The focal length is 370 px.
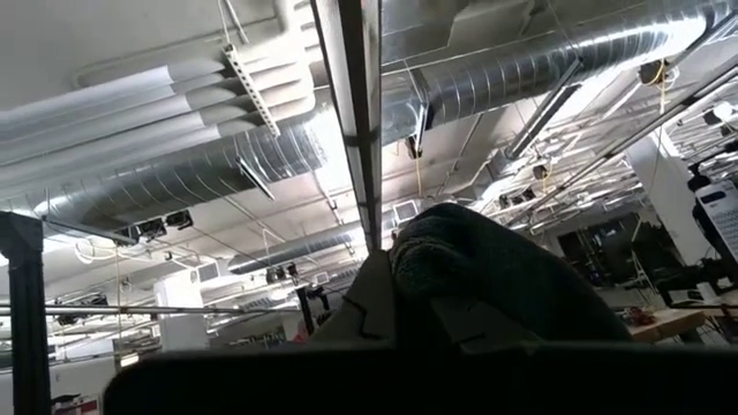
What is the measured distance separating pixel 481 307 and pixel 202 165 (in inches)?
93.44

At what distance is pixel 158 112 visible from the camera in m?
1.71

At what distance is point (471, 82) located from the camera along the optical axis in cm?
224.5

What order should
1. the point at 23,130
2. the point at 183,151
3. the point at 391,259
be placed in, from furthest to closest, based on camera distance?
the point at 183,151 → the point at 23,130 → the point at 391,259

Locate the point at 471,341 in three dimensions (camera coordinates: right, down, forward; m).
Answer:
(0.017, 0.021, 0.060)

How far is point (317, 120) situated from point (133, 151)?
38.40 inches

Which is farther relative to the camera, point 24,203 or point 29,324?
point 24,203

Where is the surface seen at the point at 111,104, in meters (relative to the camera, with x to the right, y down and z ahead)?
(-1.104, -0.449, 1.602)

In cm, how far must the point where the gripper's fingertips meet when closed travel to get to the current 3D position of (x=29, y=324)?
72.3

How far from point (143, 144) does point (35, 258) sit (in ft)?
4.67

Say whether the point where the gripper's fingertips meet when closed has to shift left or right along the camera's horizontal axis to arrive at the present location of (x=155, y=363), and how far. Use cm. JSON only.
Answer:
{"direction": "left", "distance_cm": 3.1}

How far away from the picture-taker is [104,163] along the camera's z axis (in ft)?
6.17

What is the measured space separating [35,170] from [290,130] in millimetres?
1245

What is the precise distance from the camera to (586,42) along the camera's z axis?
2.20 meters

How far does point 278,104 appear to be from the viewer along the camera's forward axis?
1906mm

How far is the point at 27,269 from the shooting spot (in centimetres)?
59.7

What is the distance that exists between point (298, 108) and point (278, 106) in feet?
0.37

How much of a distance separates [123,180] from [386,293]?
8.180ft

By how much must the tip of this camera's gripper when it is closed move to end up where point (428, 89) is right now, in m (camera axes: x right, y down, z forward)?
(0.356, -0.726, 2.118)

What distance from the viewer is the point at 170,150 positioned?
1945 mm

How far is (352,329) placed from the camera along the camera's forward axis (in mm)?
63

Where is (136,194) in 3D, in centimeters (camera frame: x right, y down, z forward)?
(-136.5, -8.2, 220.4)

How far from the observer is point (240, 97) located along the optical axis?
5.955ft

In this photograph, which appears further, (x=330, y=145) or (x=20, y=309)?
(x=330, y=145)

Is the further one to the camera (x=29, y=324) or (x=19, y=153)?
(x=19, y=153)

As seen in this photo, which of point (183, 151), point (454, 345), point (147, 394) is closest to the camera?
point (147, 394)

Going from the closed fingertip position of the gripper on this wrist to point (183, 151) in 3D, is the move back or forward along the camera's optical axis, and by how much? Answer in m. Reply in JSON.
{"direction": "forward", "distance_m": 2.039}
